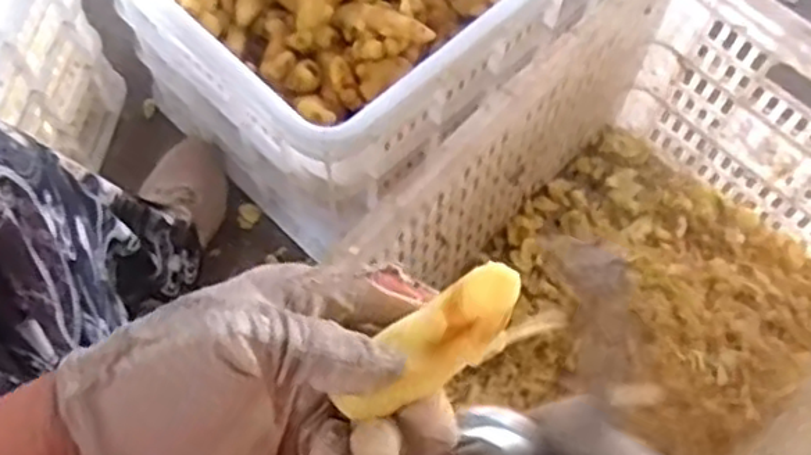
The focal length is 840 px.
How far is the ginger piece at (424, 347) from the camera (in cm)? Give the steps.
Endpoints: (333, 404), (520, 281)
Real span ≈ 7.9 cm
Span in the image = sqrt((520 - 333)^2 + (404 - 281)^2) = 224 px
Depth = focal length * real span / span in the image = 840 * 7.9 / 224 = 29.6 cm
